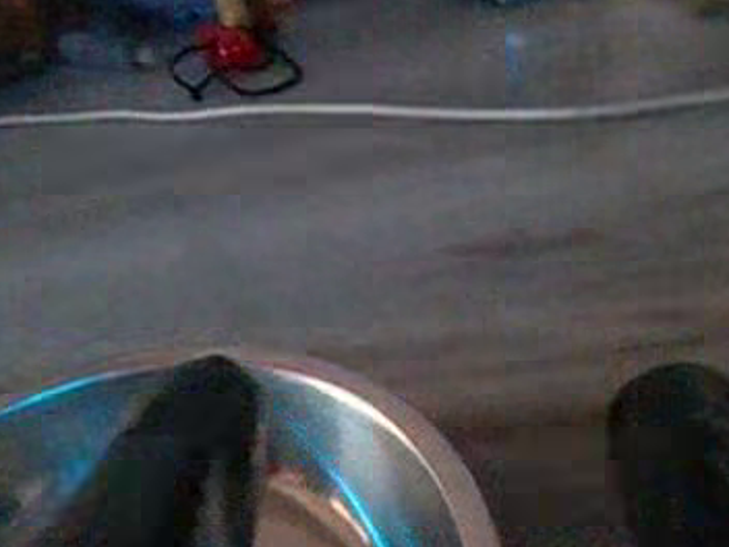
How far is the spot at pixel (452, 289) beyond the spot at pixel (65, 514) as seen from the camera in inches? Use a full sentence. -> Subtracting the depth of the spot at pixel (65, 514) from that of the spot at pixel (452, 289) gives 6.0 in.
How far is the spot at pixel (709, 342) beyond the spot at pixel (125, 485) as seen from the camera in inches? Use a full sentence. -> Subtracting the depth of the spot at pixel (125, 485) from that of the spot at pixel (709, 342) gives 4.4 in.
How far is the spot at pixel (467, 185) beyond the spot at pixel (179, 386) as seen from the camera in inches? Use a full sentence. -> Subtracting the depth of the spot at pixel (179, 386) from that of the spot at pixel (467, 185) gives 6.6 in.
